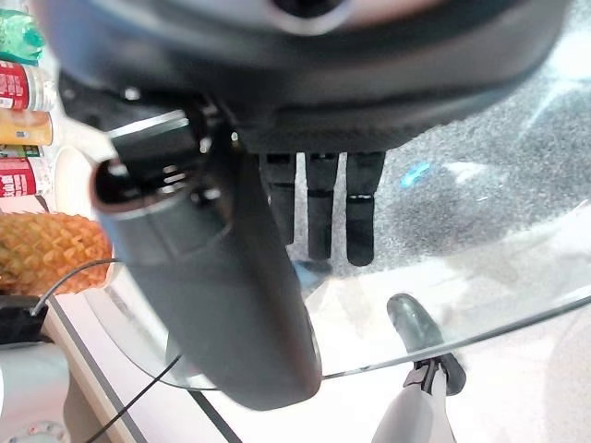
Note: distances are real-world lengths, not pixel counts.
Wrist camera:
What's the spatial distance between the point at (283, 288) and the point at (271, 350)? about 0.017 m
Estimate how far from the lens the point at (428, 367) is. about 0.495 m
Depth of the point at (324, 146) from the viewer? about 0.063 m
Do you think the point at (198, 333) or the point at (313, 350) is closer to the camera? the point at (198, 333)
